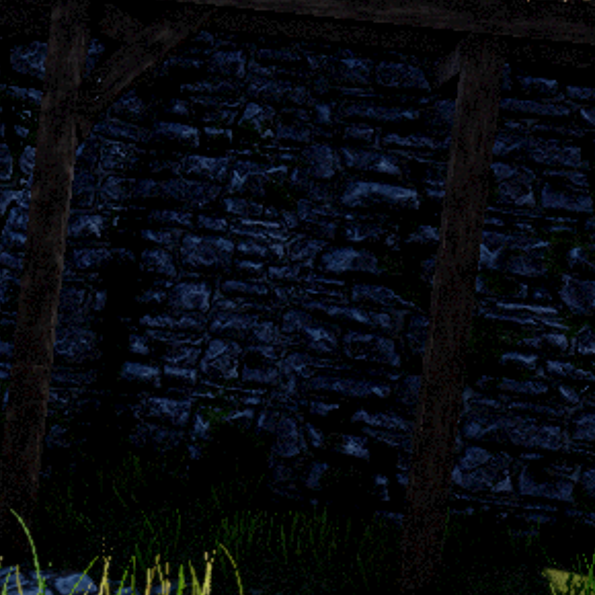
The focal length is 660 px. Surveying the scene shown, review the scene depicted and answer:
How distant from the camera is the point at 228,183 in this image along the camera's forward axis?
835 cm

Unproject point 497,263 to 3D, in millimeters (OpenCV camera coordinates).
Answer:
(2484, -488, 8250)

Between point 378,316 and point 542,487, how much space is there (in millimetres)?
2744

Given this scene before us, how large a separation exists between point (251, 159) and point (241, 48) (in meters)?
1.50

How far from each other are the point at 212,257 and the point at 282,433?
90.9 inches

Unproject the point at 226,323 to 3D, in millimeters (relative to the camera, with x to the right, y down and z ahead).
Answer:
(-878, 236, 8396)

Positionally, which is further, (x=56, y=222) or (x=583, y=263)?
(x=583, y=263)

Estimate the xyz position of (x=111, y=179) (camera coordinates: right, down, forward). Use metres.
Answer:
(-2.34, -1.53, 8.11)

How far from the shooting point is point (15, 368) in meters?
6.68

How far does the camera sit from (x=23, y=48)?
1112 cm

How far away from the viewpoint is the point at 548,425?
8384 millimetres

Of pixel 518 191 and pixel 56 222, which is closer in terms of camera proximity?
pixel 56 222

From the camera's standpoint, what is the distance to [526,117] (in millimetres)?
8129

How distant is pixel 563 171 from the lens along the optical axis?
8202 millimetres

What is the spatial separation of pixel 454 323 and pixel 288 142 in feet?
11.2

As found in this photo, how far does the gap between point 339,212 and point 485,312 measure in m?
2.17

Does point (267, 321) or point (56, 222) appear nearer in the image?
point (56, 222)

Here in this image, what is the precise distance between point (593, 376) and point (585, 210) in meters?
2.01

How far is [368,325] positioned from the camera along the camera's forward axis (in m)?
8.32

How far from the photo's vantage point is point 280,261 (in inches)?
332

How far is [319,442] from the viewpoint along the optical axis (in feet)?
27.7
